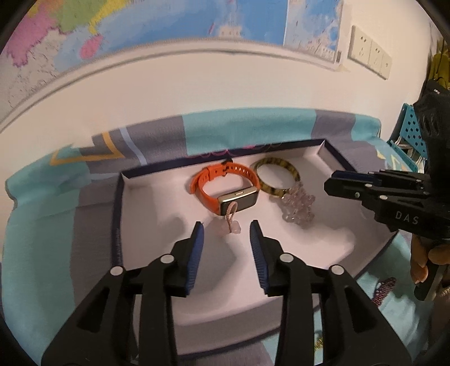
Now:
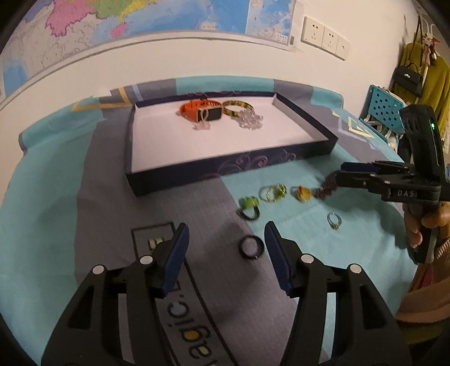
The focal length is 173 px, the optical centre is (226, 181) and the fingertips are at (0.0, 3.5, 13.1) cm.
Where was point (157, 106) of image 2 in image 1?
[156, 174]
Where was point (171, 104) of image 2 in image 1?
[178, 169]
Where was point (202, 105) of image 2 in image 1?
[226, 173]
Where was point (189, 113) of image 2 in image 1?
[208, 197]
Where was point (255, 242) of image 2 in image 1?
out of view
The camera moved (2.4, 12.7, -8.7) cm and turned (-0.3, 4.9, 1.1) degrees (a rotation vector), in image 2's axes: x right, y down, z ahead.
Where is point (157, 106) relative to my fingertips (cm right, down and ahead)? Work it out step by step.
In image 1: (156, 174)
Lens distortion: too large to triangulate
Estimated depth ≈ 26.8 cm
Right of the camera ≈ -12.3 cm
Down from the camera ≈ -13.3 cm
Offset = (right, down, depth) − fingertips = (-12.3, -13.3, 26.8) − (0.0, 3.5, 13.1) = (-12.3, -16.8, 13.7) cm
Would the fingertips close on that exact spot? no
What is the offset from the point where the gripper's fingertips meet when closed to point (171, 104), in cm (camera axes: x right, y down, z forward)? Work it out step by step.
In image 1: (178, 169)
Lens distortion: too large to triangulate
Estimated depth ≈ 27.7 cm
Right of the camera ≈ -9.7 cm
Down from the camera ≈ -13.9 cm
Offset = (right, down, depth) − fingertips = (-9.7, -13.9, 27.7) − (0.0, 3.5, 13.1) = (-9.7, -17.4, 14.6) cm
Would the fingertips close on that exact spot? no
